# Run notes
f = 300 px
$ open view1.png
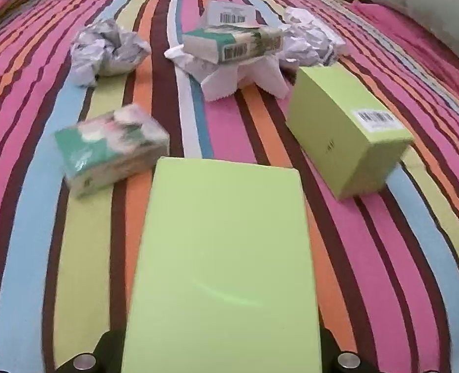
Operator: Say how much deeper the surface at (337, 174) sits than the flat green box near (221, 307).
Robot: I'd say 12.9 centimeters.
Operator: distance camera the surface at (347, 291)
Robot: Close to 15.6 centimeters.
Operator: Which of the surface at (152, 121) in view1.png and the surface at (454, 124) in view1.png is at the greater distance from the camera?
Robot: The surface at (454, 124) in view1.png is deeper.
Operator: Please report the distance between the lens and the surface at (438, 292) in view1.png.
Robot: Approximately 16.2 centimeters.
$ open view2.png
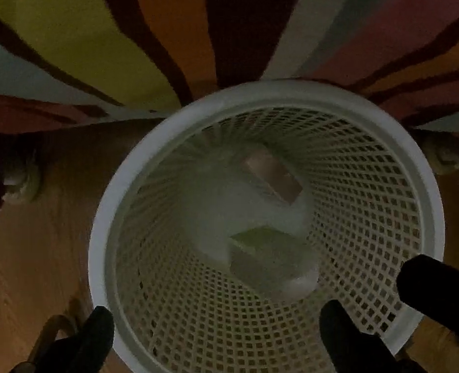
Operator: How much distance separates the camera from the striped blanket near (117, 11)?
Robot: I'd say 6.8 centimeters.
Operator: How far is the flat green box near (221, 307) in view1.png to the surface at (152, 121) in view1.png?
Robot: approx 16.0 centimeters
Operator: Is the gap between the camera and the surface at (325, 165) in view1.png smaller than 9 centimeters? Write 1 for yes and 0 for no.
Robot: 0
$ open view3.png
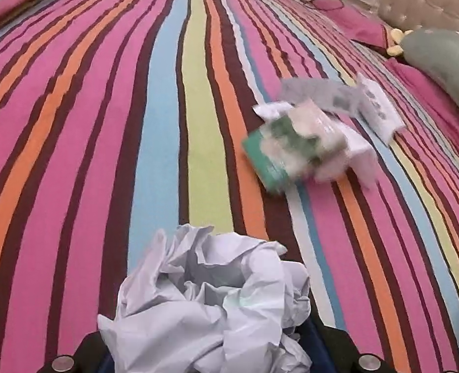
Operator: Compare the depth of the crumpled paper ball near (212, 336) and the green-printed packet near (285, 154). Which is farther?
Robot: That's the green-printed packet.
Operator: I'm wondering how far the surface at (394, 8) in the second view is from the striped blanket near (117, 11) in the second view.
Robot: The distance is about 7.3 centimeters.
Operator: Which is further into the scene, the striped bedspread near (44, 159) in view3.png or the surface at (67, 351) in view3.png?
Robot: The striped bedspread near (44, 159) in view3.png, I'd say.
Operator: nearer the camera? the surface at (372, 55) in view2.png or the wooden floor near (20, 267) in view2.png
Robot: The surface at (372, 55) in view2.png is the nearer one.
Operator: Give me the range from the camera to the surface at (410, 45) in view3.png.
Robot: That's 76.8 centimeters.
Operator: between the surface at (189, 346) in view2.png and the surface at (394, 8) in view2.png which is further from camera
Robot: The surface at (189, 346) in view2.png is further.
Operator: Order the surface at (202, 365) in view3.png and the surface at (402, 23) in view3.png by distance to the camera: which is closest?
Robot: Going with the surface at (202, 365) in view3.png.
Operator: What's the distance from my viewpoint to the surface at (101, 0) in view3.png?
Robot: The depth is 47.2 centimeters.
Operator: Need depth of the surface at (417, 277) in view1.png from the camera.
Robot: It's 16.7 centimeters away.
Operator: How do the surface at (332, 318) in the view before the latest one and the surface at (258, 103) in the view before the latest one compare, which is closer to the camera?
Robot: The nearer one is the surface at (332, 318) in the view before the latest one.
